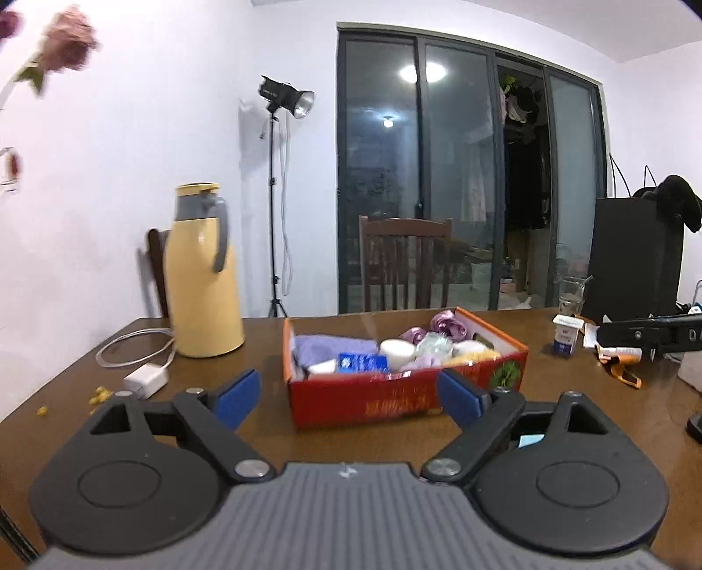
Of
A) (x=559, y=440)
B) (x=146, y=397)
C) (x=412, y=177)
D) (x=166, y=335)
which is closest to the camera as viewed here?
(x=559, y=440)

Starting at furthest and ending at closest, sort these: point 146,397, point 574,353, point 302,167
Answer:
point 302,167
point 574,353
point 146,397

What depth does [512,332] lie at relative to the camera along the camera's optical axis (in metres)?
0.662

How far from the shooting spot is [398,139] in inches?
80.44

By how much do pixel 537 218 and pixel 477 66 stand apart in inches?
61.23

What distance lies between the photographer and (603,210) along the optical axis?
24.15 inches

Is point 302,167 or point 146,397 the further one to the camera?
point 302,167

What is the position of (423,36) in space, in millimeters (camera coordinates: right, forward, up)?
(528, 1765, 1843)

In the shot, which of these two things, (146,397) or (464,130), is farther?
(464,130)

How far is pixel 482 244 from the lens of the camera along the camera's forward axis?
2250 mm

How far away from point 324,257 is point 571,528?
2054 mm

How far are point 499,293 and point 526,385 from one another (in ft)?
7.451

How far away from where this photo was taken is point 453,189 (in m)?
2.145

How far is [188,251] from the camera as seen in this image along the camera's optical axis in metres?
0.507

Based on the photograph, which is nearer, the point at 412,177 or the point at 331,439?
the point at 331,439

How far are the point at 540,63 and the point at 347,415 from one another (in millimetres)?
2907

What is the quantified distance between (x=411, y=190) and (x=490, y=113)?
89.8 centimetres

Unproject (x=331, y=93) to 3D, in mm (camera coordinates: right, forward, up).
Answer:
(-119, 1823, 1284)

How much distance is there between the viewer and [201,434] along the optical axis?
0.229ft

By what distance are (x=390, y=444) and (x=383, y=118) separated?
215.5 cm

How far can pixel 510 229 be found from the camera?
276.8 cm

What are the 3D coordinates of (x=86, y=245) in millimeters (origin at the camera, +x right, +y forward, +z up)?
(-576, 540, 104)

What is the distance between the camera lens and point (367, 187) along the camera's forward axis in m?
2.115
